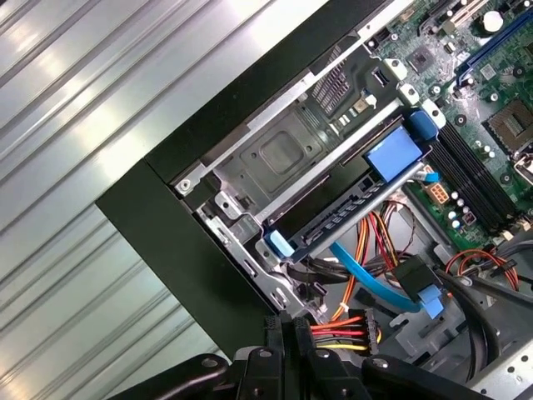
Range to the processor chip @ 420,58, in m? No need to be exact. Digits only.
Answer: 0.32
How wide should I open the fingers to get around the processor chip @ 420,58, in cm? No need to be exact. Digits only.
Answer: 2
